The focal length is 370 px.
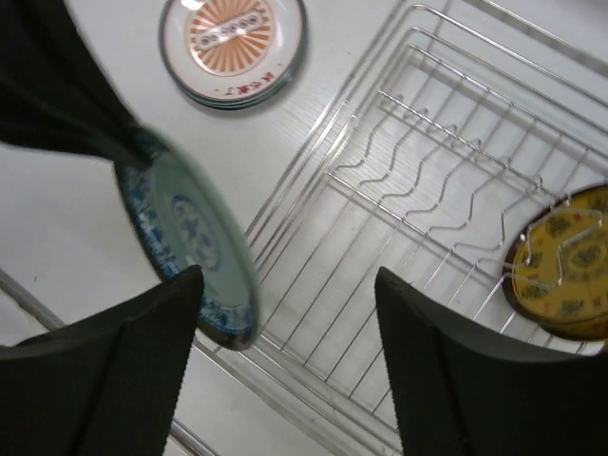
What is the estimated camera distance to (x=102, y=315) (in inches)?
3.67

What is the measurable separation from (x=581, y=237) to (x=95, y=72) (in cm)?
40.9

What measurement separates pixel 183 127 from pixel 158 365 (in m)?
0.416

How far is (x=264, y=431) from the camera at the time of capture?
43.7 centimetres

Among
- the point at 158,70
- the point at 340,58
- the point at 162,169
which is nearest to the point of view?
the point at 162,169

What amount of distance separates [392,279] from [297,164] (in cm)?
33.2

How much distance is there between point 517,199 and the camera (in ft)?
1.341

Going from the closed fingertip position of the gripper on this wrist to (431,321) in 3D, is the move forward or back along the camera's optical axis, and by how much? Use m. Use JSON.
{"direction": "back", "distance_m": 0.059}

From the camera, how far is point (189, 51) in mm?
451

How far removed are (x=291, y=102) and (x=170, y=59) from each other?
0.508 ft

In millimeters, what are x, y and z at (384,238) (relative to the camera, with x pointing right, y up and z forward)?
(92, -6, 427)

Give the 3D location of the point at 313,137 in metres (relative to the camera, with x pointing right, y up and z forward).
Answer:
(0.010, 0.115, 0.444)

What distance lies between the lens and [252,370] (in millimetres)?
442

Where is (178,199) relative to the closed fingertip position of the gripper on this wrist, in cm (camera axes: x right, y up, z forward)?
(-7.9, 4.0, 10.2)

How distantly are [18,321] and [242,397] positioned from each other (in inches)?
12.37

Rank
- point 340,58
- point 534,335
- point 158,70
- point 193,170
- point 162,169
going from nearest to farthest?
point 193,170 → point 162,169 → point 534,335 → point 340,58 → point 158,70

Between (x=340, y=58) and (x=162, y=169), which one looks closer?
(x=162, y=169)

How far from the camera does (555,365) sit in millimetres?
43

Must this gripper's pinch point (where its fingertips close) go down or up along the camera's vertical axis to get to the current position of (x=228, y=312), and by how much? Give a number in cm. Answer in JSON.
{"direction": "down", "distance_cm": 3.6}

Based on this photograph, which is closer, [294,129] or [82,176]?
[294,129]

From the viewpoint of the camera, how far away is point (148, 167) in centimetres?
23.9

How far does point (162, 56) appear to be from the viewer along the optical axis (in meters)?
0.447

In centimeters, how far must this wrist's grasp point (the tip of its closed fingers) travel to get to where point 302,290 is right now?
29.2

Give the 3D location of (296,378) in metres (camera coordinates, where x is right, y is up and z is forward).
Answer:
(-0.009, -0.169, 0.433)

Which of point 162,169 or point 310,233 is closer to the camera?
point 162,169

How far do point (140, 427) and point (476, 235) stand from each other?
0.399m

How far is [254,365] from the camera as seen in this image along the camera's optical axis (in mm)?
442
